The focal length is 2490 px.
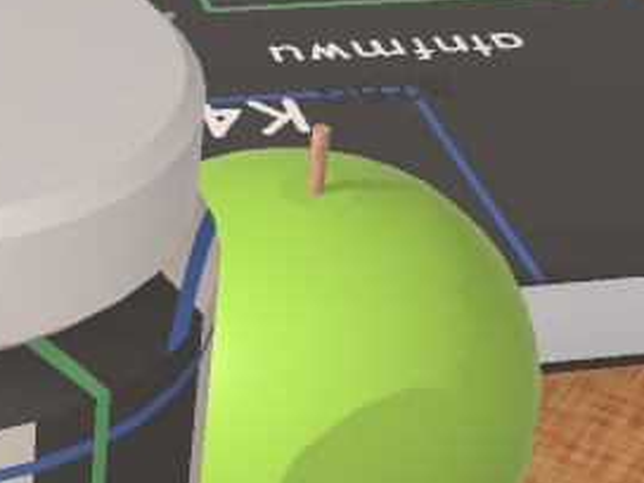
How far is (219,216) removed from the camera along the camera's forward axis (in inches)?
13.79

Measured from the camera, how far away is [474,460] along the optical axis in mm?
348

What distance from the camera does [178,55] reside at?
239 mm

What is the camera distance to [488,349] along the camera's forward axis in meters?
0.35

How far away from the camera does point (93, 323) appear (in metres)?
0.23

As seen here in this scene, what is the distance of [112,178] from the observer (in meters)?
0.22

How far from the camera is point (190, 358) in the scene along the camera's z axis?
0.778ft
